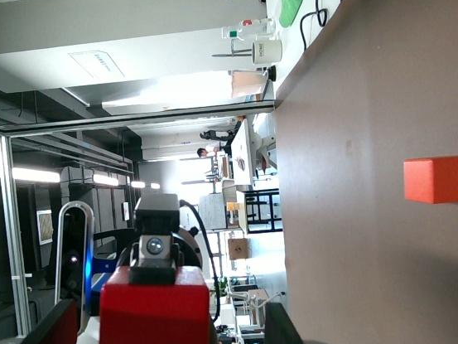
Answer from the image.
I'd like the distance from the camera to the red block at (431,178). 13.6 inches
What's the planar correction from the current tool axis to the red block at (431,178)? right 10.6 inches, then up 2.1 inches
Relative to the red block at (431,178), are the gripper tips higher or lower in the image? lower
